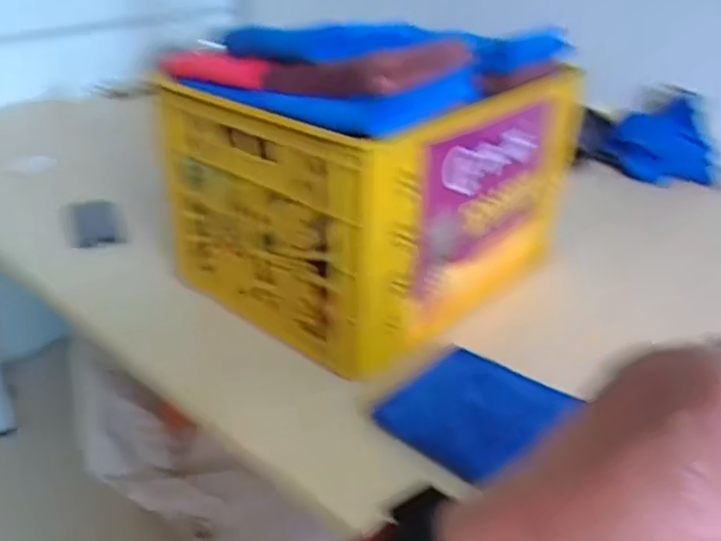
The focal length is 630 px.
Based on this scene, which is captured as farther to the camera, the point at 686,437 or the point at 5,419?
the point at 5,419

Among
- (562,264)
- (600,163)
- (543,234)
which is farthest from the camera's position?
(562,264)

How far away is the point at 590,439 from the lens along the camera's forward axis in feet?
0.636

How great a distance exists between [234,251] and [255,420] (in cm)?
22.6

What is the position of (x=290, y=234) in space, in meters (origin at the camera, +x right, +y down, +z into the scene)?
(-0.085, -0.043, 0.766)

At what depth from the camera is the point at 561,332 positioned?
5.461 feet

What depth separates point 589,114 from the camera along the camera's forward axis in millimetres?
1707

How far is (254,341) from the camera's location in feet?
2.517

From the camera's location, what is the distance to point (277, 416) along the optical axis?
731 millimetres

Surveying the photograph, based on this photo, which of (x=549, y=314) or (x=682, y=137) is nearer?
(x=682, y=137)

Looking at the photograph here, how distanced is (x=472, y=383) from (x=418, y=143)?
10.80 inches

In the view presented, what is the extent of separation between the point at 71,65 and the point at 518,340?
6.047 ft

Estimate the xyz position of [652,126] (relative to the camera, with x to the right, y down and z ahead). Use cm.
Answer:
(68.3, -33.8, 152.2)

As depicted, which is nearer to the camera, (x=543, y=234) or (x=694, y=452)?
(x=694, y=452)

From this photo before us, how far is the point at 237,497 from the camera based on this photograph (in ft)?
4.309

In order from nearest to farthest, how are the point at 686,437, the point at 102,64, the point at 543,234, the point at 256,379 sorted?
the point at 686,437, the point at 256,379, the point at 543,234, the point at 102,64

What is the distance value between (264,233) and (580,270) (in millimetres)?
1032

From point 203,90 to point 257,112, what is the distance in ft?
0.310

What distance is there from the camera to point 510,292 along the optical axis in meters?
1.710

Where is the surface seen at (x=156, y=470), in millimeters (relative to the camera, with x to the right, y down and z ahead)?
(-466, 458, 1425)

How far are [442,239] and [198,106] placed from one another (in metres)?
0.339

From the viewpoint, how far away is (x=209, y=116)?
2.459ft

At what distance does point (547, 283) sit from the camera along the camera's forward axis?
1676 millimetres
